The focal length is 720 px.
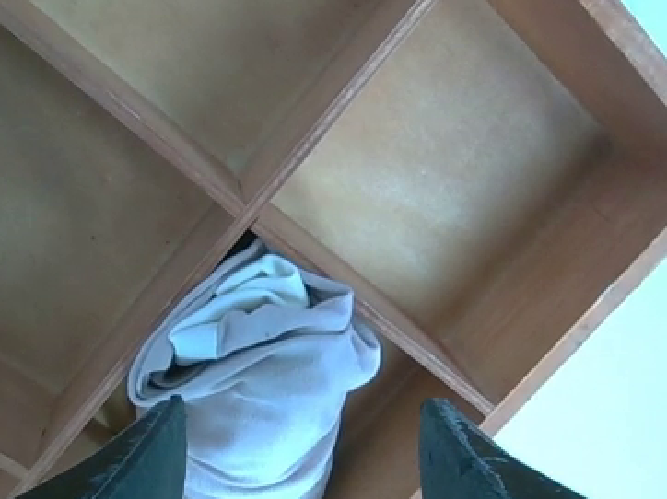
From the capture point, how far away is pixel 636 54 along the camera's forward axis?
172 mm

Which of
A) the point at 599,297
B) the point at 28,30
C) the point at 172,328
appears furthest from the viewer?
the point at 599,297

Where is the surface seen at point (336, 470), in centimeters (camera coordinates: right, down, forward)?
(0.1, 7.2, 22.9)

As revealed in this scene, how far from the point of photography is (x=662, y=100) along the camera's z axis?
0.176 m

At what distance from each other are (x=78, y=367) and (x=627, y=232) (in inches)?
6.40

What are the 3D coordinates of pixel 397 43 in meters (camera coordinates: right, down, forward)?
(0.014, -0.045, 0.165)

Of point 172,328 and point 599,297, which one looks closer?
point 172,328

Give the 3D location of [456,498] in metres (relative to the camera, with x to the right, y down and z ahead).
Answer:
(0.019, 0.039, 0.109)

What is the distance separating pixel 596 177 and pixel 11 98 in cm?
17.0

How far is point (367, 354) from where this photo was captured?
18.6 cm

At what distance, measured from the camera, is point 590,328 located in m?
0.194

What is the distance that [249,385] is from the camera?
0.178 m

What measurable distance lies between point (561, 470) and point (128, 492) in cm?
19.9

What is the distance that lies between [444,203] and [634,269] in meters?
0.058

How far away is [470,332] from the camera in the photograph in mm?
223

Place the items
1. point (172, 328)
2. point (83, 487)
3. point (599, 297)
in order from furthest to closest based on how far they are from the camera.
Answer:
1. point (599, 297)
2. point (172, 328)
3. point (83, 487)

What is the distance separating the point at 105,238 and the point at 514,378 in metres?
0.121

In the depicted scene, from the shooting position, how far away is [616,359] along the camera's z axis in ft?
0.812

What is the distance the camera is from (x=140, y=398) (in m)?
0.170

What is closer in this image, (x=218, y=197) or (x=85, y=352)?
(x=218, y=197)

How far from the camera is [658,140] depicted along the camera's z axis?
0.196 meters

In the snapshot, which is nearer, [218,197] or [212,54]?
[218,197]

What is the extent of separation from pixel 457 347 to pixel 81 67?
0.437 ft
